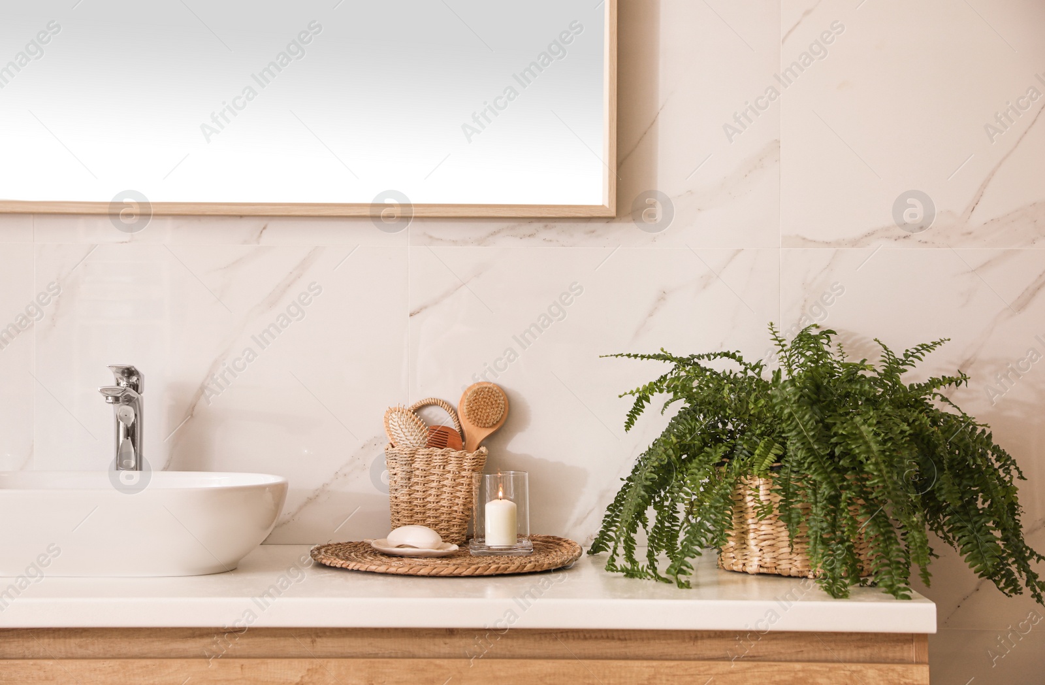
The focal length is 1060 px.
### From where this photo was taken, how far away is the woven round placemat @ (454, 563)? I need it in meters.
1.456 meters.

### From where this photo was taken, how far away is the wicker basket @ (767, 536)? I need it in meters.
1.435 meters.

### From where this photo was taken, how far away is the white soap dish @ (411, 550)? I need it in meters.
1.500 meters.

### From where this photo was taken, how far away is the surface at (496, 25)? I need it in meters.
1.760 meters.

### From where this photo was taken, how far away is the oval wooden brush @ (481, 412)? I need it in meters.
1.675 meters.

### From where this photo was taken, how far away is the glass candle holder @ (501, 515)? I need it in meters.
1.513 meters.

